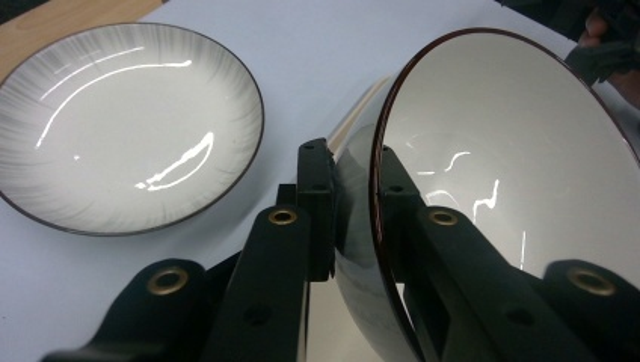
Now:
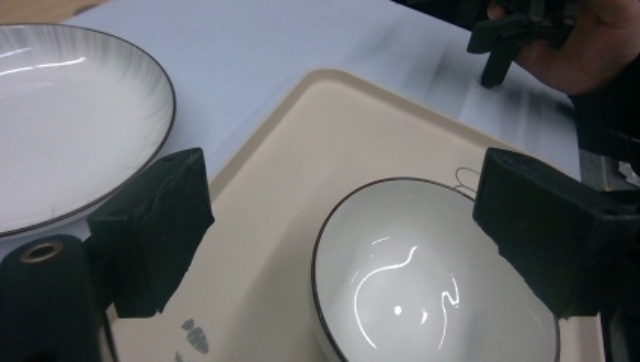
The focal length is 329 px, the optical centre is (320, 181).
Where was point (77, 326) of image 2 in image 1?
on the gripper
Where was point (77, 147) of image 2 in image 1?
[177, 147]
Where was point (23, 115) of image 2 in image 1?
[131, 113]
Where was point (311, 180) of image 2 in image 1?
hidden
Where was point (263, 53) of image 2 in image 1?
[338, 49]
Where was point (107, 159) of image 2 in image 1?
[203, 161]
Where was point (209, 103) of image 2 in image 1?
[287, 104]
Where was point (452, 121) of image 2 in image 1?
hidden
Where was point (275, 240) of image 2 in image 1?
hidden
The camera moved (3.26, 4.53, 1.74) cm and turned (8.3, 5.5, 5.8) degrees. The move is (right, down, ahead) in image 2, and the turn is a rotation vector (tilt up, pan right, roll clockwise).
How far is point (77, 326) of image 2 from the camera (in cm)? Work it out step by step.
In image 1: it moves with the camera, so can't triangulate
Estimated depth: about 4.6 cm
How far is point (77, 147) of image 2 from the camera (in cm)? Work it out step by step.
In image 1: (177, 147)
Lens distortion: small
Corrected for the turn = (177, 147) rotated by (-8.3, -5.5, -5.8) degrees = (138, 211)
Parallax in y = 211 - 147 = 64 px
Pixels from centre = 211 - 181 = 30 px
Depth = (focal length * move down - pixels from centre * move ahead) / parallax = (329 * 4.53 - 30 * 1.74) / 64 = (1490.37 - 52.2) / 64 = 1438.17 / 64 = 22.5 cm
